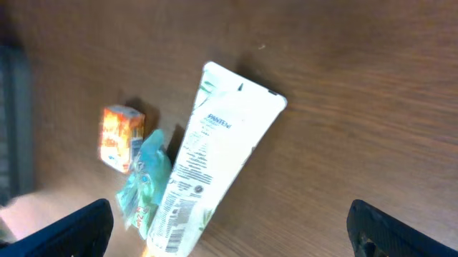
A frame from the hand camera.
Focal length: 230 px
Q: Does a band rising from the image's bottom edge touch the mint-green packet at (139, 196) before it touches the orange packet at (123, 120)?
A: Yes.
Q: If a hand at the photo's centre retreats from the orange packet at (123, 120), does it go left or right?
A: Right.
